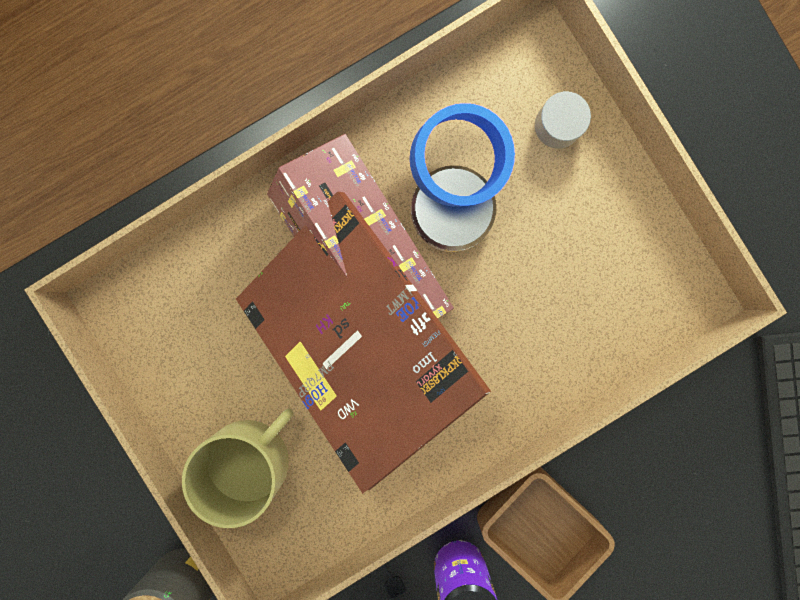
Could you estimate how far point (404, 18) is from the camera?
1580mm

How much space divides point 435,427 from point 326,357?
12.5cm

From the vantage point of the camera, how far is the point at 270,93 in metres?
1.580

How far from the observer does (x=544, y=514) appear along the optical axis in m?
0.812

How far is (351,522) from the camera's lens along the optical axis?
81.2 centimetres

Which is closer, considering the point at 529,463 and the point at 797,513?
the point at 529,463

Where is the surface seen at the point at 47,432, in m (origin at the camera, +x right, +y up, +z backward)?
(-0.367, -0.138, -0.815)

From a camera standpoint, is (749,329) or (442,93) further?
(442,93)

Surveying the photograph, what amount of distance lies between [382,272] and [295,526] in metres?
0.299

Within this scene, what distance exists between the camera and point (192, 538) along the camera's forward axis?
750 mm

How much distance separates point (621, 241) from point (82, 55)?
4.066ft

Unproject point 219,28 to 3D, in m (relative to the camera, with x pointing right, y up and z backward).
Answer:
(-0.364, 0.548, -1.580)

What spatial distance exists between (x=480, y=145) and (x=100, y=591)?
610 mm

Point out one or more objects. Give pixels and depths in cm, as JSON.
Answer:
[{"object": "cylinder", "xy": [562, 120], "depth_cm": 77.1}, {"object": "book", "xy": [360, 347], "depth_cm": 71.0}]

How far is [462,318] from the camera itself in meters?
0.812

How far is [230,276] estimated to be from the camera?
2.663ft

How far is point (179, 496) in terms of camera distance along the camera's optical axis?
30.67 inches
